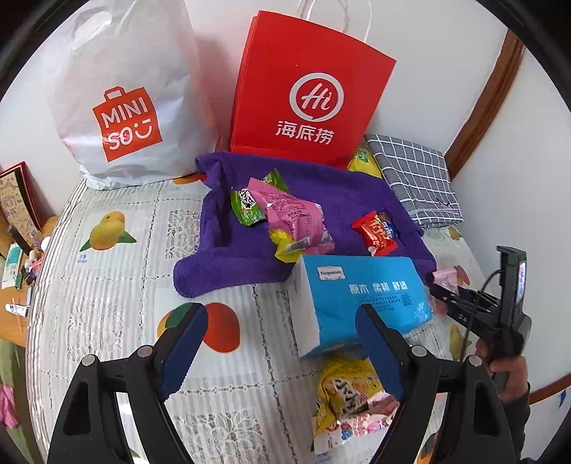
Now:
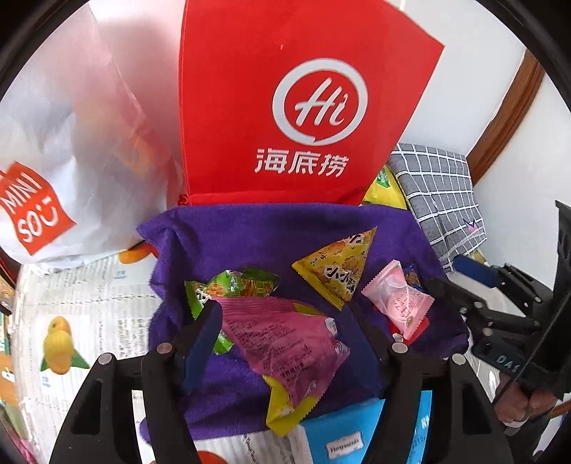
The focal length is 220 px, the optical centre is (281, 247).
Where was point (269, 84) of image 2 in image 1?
[288, 83]
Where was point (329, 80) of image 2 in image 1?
[321, 84]
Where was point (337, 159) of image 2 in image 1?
[326, 132]
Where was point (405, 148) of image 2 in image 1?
[382, 138]
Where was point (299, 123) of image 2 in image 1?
[303, 107]
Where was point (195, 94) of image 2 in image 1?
[250, 84]
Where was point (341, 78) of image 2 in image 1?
[328, 83]
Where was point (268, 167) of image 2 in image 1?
[284, 132]
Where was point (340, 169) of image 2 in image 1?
[328, 139]
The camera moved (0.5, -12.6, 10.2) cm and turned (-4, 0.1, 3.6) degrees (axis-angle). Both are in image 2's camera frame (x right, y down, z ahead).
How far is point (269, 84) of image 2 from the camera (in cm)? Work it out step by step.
In image 1: (288, 83)
Lens distortion: too large to triangulate
Depth ≈ 12.8 cm
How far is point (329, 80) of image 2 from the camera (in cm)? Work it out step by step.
In image 1: (321, 84)
Lens distortion: too large to triangulate
Depth ≈ 13.1 cm
